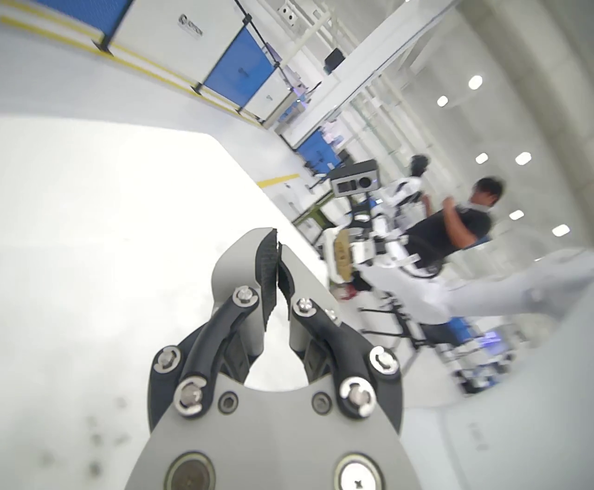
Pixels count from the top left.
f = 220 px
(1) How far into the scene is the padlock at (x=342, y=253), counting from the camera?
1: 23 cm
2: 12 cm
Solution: 1: 23 cm
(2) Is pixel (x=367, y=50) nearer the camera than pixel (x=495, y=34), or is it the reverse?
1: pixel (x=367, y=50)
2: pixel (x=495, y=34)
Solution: 2: pixel (x=495, y=34)
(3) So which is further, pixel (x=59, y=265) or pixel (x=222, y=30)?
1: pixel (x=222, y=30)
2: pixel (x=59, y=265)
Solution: 1: pixel (x=222, y=30)
